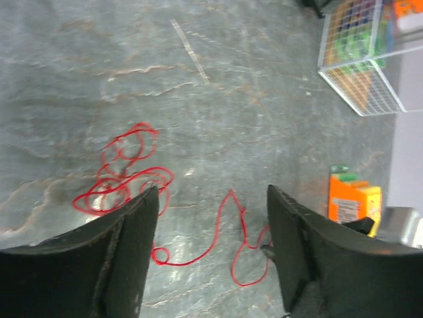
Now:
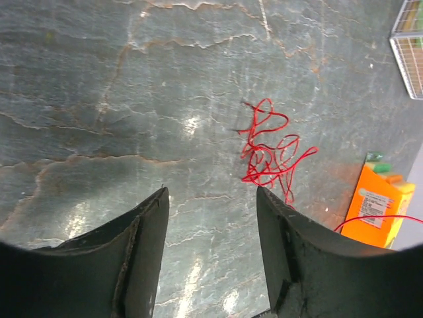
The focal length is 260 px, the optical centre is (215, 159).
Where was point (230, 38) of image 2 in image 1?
[176, 86]
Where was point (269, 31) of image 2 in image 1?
[207, 78]
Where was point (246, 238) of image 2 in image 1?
[223, 245]
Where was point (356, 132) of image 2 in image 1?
[312, 147]
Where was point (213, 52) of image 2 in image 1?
[164, 97]
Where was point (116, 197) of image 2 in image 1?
[103, 205]
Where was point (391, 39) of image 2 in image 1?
[319, 71]
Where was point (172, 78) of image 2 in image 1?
[136, 117]
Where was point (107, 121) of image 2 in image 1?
[92, 150]
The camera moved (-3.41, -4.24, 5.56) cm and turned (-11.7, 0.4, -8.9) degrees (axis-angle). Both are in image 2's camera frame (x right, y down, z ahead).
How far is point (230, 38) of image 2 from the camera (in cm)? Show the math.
Same point in image 1: (176, 86)
Lens distortion: small
Without the rotation = (176, 86) rotated by (11.7, -0.4, 8.9) degrees = (188, 18)
Disparity in x = 188 - 230 = -42 px
Pixels from centre = 188 - 215 = -27 px
Depth = (focal length · move right - pixels from centre · move ahead) / disparity = (260 · (-3.41) - (-27) · 5.56) / (-42) = (-886.6 - (-150.12)) / (-42) = -736.48 / (-42) = 17.5 cm
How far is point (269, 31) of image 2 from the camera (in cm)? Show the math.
Same point in image 1: (207, 78)
Lens distortion: small
Without the rotation = (207, 78) rotated by (11.7, -0.4, 8.9) degrees = (223, 15)
Disparity in x = 223 - 269 = -46 px
Pixels from centre = 223 - 215 = 8 px
Depth = (focal length · move right - pixels from centre · move ahead) / disparity = (260 · (-3.41) - 8 · 5.56) / (-46) = (-886.6 - 44.48) / (-46) = -931.08 / (-46) = 20.2 cm
